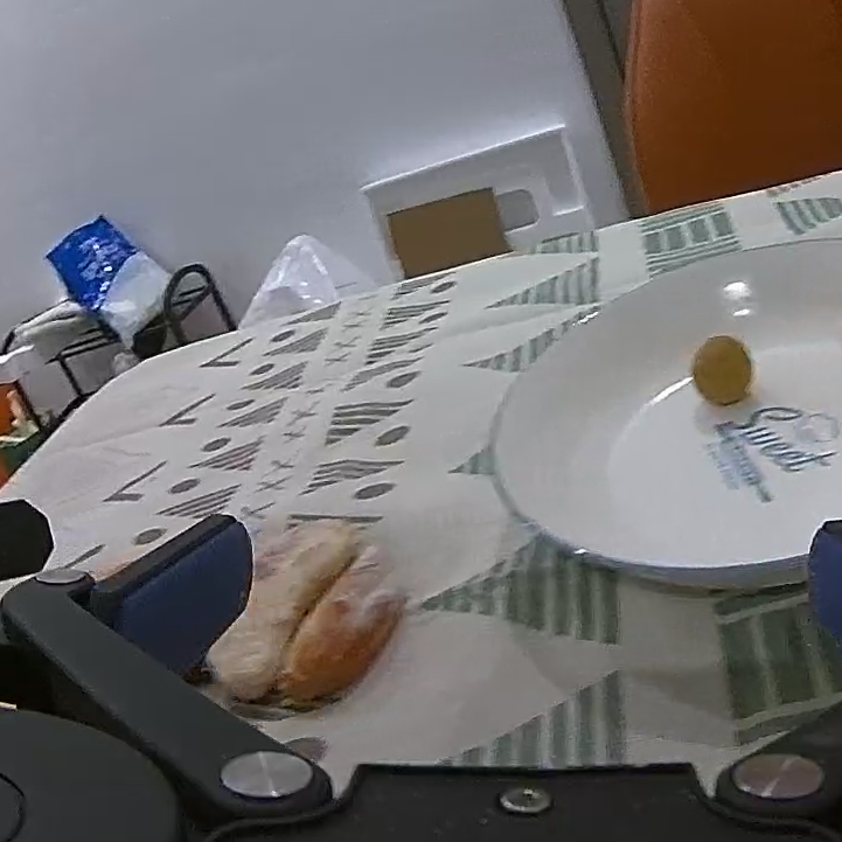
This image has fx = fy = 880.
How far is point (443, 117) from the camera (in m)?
1.782
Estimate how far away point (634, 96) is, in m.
0.725
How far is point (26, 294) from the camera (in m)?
2.114
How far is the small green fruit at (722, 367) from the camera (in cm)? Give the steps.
Actual size ≈ 2.9 cm
Edge pixels: (722, 335), (722, 406)
Apparent size = 406 - 335 = 71 px
Distance = focal length · actual size / apparent size = 880 · 2.9 / 71 = 35.9 cm
